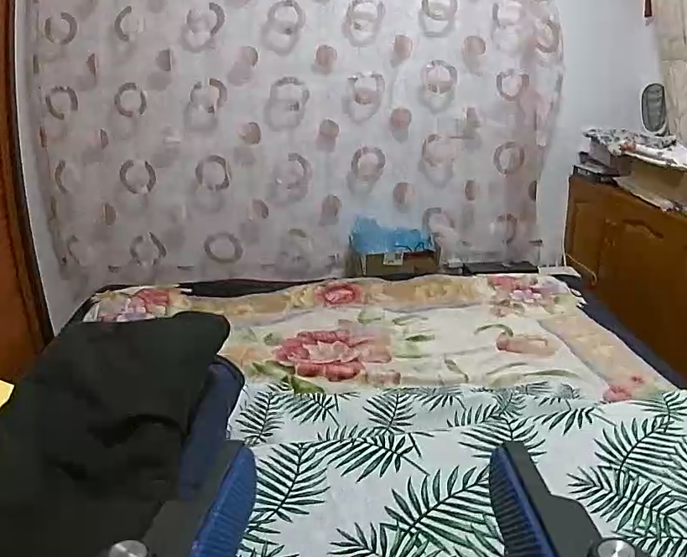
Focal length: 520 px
Operator: What depth would a depth sensor at the camera report for the spot at pixel [626, 131]?
[A] 6.5 feet [B] 1.0 feet [C] 1.9 feet [D] 3.5 feet
Robot: [A]
Operator: How far away from the viewer does the spot at pixel [278, 221] sit?
[A] 12.7 feet [B] 6.9 feet
Robot: [B]
Operator: I'm wondering how far the spot at pixel [101, 207] is from the spot at pixel [477, 359].
[A] 5.4 feet [B] 11.8 feet [C] 26.0 feet [D] 2.5 feet
Robot: [A]
Operator: How far from the camera would you say the spot at pixel [477, 359] is?
[A] 3.7 feet [B] 7.3 feet
Robot: [A]
Operator: Guess how far the spot at pixel [101, 207] is from the lens.
[A] 12.2 feet [B] 6.5 feet [C] 3.5 feet
Robot: [B]
Operator: Looking at this photo, what's the depth of the spot at pixel [456, 363]?
[A] 2.1 feet [B] 3.7 feet
Robot: [B]
Operator: What's the depth of the spot at pixel [455, 210] in this frame?
[A] 12.9 feet [B] 23.3 feet [C] 7.1 feet [D] 42.1 feet
Robot: [C]
